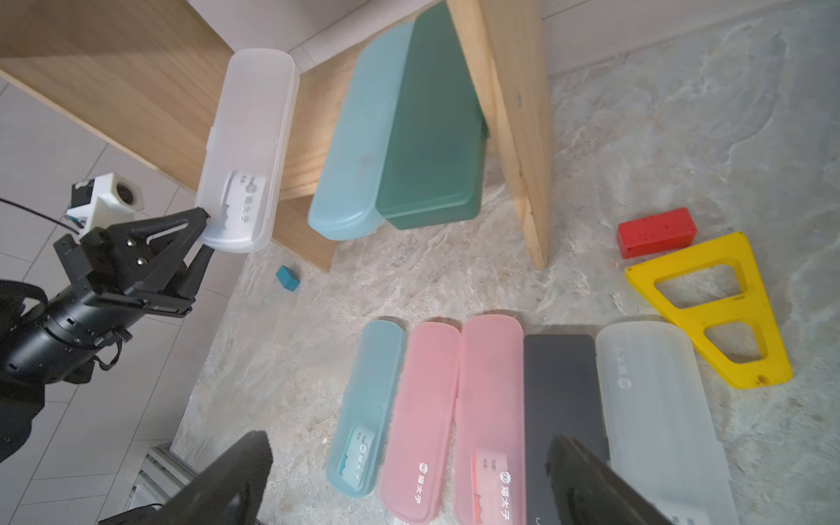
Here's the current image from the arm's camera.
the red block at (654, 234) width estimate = 0.036 m
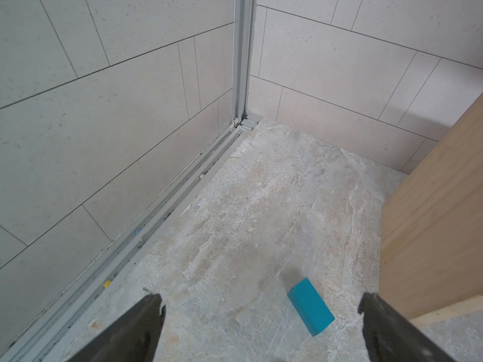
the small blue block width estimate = 0.031 m
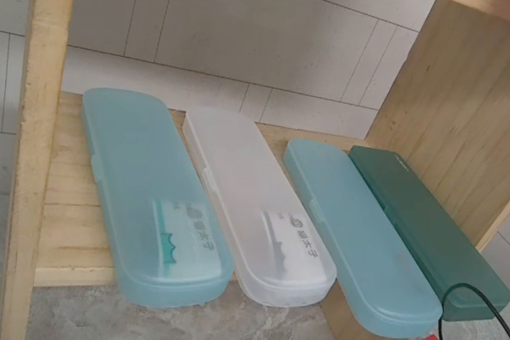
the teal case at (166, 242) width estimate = 0.070 m
